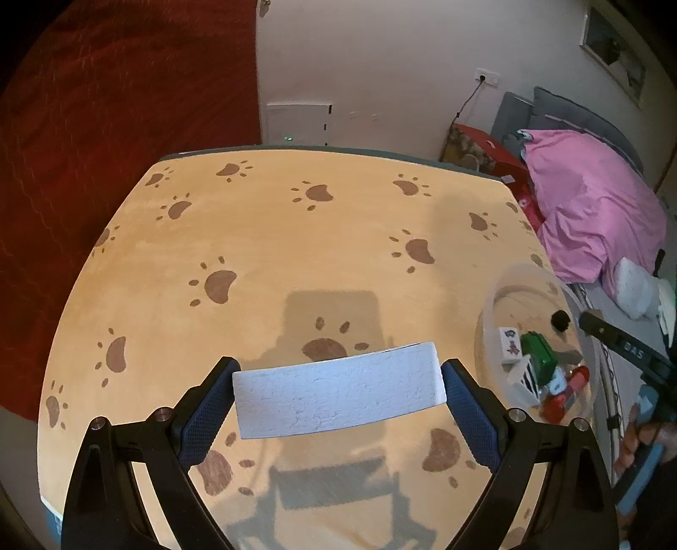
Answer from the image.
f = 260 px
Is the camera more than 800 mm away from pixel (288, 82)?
Yes
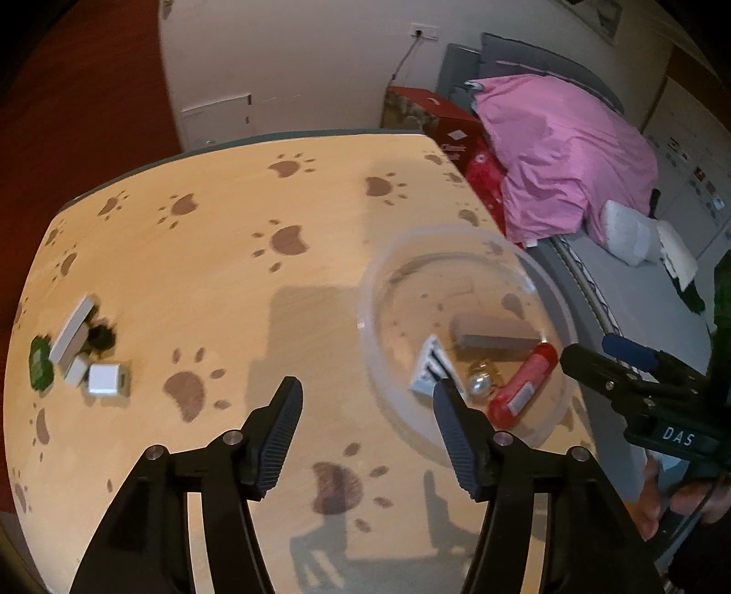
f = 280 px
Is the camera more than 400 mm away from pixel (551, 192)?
Yes
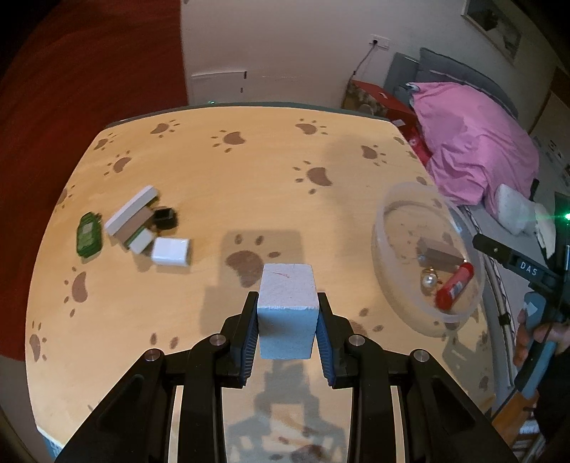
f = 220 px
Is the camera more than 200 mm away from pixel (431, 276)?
Yes
